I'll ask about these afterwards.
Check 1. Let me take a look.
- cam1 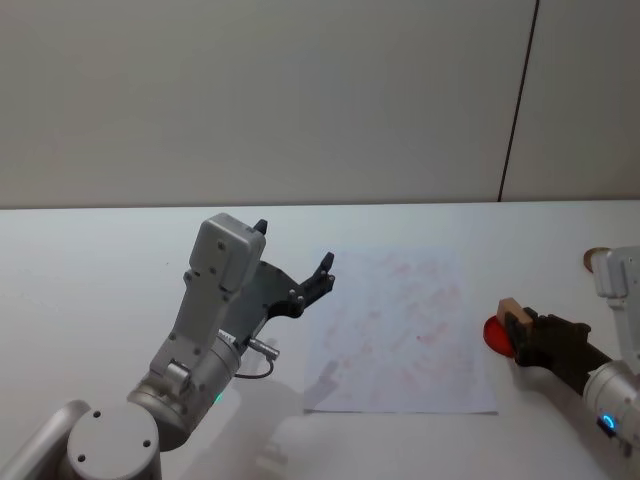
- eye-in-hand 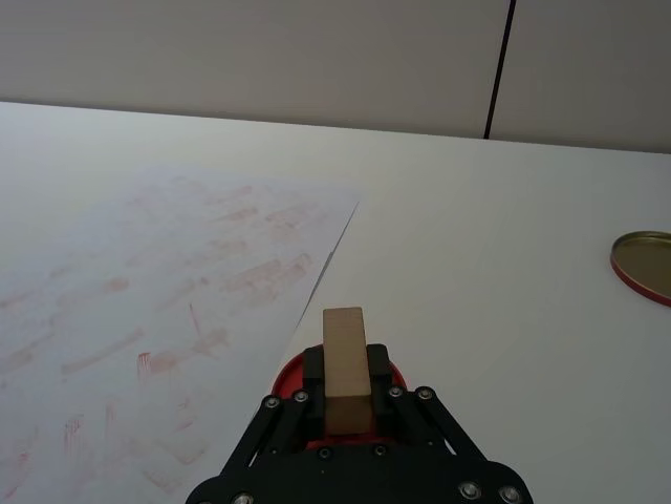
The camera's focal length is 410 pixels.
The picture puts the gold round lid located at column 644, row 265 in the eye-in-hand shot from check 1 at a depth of 252 millimeters.
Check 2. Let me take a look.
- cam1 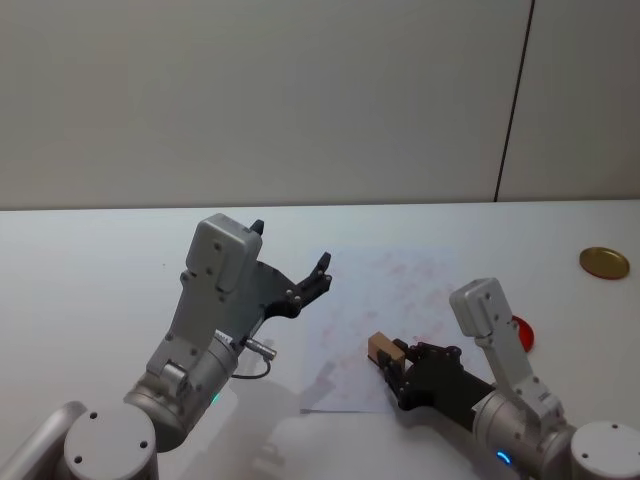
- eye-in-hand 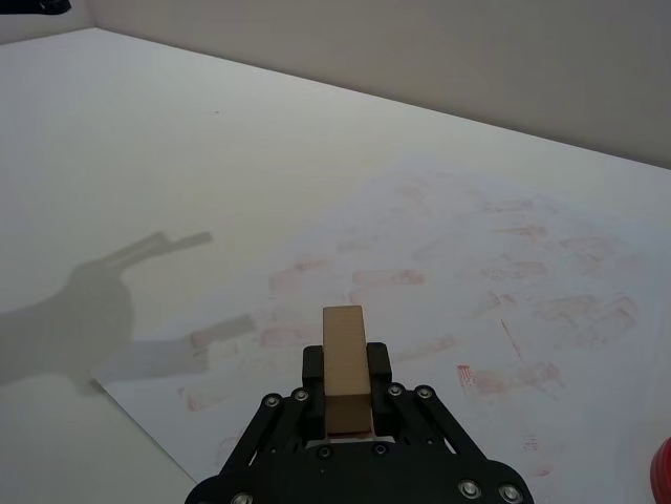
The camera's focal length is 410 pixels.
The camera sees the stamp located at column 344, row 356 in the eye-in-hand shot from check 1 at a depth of 169 millimeters.
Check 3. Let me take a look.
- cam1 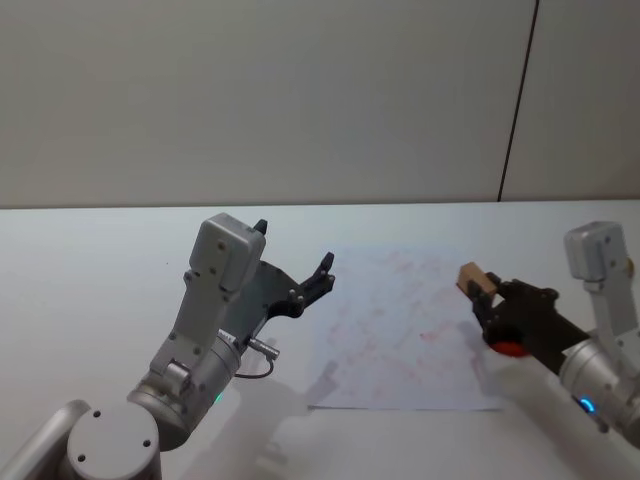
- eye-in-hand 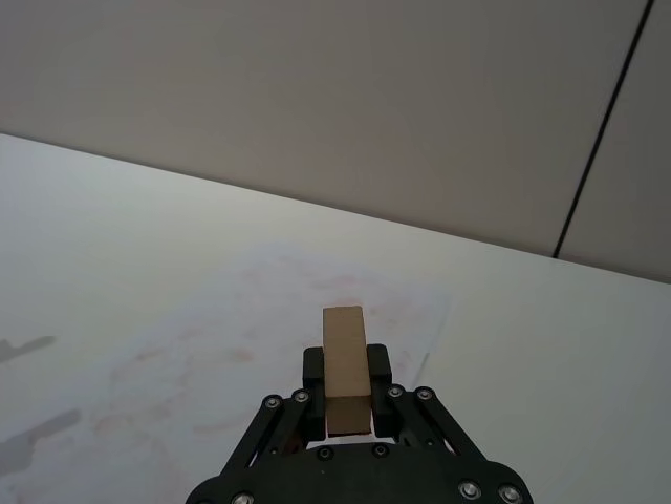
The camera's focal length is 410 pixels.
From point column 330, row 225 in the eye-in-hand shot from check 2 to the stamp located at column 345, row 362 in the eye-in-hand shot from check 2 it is 136 millimeters.
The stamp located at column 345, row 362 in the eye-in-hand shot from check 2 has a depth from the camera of 167 millimeters.
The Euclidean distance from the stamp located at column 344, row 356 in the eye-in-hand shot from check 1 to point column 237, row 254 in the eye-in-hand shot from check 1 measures 141 millimeters.
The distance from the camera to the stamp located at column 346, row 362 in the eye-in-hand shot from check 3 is 167 millimeters.
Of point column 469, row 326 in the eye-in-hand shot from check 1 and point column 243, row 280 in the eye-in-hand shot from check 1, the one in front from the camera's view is point column 469, row 326 in the eye-in-hand shot from check 1.
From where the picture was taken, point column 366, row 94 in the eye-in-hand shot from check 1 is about 395 millimeters away.
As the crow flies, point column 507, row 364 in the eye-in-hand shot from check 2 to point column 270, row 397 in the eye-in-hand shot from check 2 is 122 millimeters.
